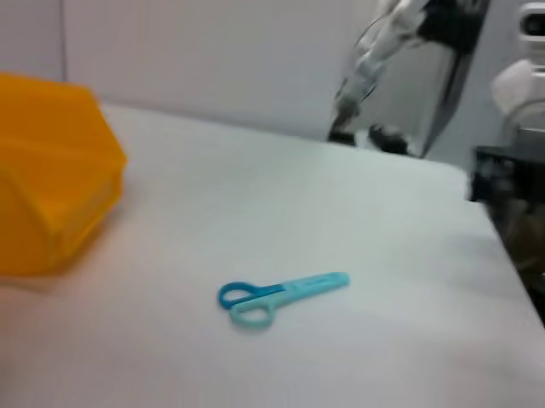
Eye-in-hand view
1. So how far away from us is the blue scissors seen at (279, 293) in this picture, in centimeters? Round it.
42cm
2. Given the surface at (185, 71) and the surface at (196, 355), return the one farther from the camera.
The surface at (185, 71)
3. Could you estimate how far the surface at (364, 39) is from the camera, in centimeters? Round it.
194cm
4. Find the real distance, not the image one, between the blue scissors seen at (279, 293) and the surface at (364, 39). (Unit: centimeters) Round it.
171cm
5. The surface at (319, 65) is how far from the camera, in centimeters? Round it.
73cm
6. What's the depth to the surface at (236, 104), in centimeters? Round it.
77cm
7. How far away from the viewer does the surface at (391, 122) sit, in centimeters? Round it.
257cm
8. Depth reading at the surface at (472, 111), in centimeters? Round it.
191cm
